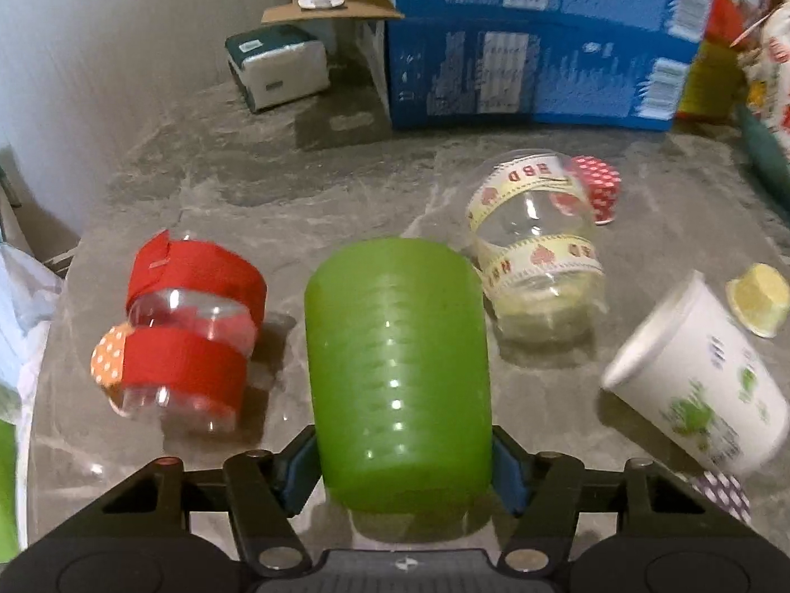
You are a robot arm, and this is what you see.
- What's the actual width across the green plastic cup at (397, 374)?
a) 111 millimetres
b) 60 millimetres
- b
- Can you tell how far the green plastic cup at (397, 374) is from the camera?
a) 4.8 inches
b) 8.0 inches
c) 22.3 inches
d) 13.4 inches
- a
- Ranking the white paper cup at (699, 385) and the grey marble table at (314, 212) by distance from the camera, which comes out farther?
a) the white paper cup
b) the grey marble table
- b
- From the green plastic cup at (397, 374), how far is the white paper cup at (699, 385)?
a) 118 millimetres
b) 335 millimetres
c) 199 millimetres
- a
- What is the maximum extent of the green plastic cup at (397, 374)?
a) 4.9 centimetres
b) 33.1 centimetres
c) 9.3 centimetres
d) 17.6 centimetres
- c
